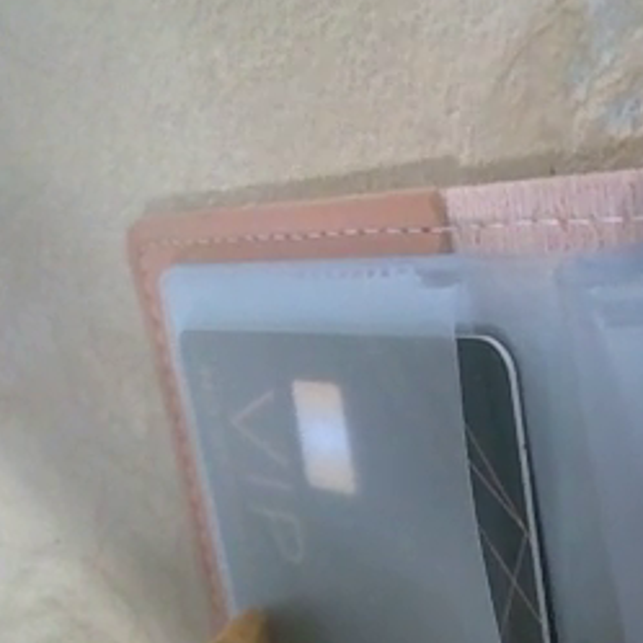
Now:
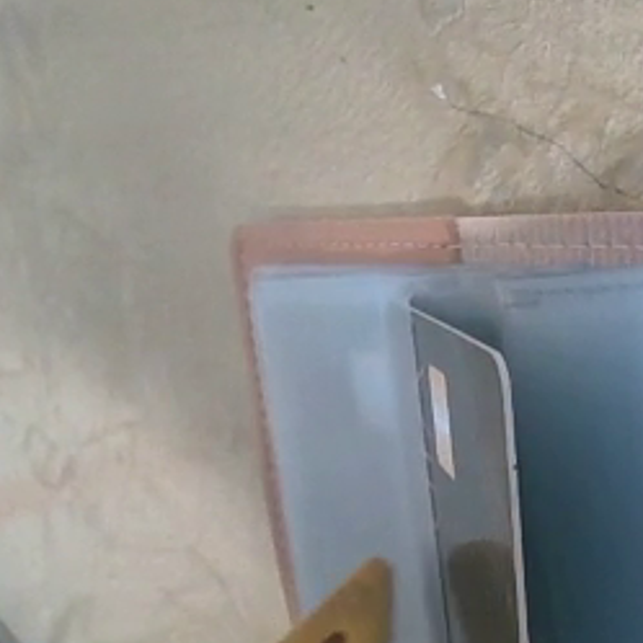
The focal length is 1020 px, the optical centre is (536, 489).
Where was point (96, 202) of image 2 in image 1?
out of view
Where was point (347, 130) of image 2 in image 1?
[342, 1]
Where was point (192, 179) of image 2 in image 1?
[81, 74]
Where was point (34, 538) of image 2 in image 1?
out of view
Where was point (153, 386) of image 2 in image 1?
[29, 352]
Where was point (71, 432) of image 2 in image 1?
out of view
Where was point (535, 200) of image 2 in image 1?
out of view
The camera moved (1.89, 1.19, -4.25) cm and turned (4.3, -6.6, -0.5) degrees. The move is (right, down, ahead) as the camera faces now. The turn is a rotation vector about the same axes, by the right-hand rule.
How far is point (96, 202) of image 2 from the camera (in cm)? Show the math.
Same point in image 1: out of view, so can't triangulate
Depth ≈ 21.2 cm
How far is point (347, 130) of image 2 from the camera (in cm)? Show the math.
Same point in image 1: (342, 1)
Lens distortion: small
With the camera's turn undone = (342, 1) rotated by (-4.3, 6.6, 0.5) degrees = (470, 97)
Parallax in x = 470 - 347 = 123 px
Pixels from centre = 470 - 536 = -66 px
Depth = (focal length · move right - pixels from centre · move ahead) / parallax = (1020 · 1.89 - (-66) · (-4.25)) / 123 = (1927.8 - 280.5) / 123 = 1647.3 / 123 = 13.4 cm
